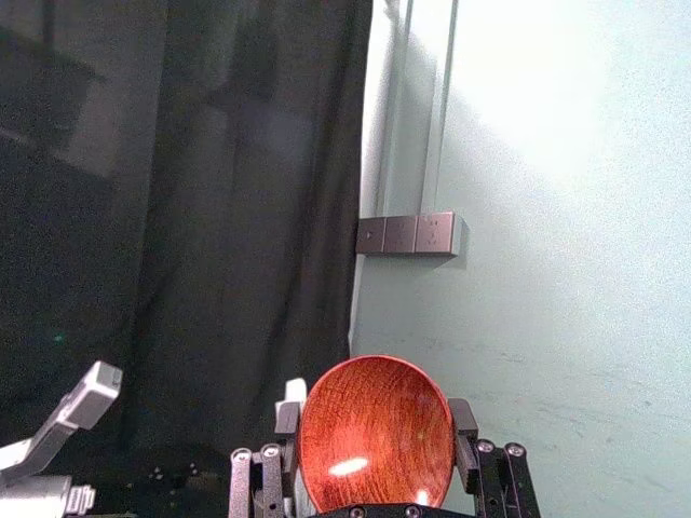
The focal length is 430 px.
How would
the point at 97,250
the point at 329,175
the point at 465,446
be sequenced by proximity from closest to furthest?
the point at 465,446 → the point at 97,250 → the point at 329,175

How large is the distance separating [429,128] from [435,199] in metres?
0.169

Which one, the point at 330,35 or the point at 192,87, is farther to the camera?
the point at 330,35

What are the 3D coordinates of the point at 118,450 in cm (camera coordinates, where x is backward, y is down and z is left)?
(-75.2, 34.1, 40.5)

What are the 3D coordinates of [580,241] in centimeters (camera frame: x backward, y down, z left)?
(-72.6, -3.2, -40.5)

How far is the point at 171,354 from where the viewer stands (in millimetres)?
807

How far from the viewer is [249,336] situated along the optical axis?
0.900 meters

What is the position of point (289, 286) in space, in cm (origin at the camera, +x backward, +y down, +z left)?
(-95.7, 6.0, 12.3)

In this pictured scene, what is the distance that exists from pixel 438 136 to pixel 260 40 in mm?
439

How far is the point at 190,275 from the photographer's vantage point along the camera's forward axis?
2.713ft

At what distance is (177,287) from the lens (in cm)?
81.3

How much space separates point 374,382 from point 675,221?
69.2cm

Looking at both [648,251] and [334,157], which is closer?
[648,251]

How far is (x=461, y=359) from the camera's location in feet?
2.769

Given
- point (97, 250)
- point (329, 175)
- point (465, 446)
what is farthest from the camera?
point (329, 175)

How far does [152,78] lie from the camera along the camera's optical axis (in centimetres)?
77.5

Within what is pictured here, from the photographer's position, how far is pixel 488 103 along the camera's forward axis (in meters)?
0.875

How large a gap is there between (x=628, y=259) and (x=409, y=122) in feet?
1.813

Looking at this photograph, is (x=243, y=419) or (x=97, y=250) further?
(x=243, y=419)

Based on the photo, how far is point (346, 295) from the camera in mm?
1010

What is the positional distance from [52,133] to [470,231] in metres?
0.766

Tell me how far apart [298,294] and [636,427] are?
66.4 centimetres

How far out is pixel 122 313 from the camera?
0.753 metres
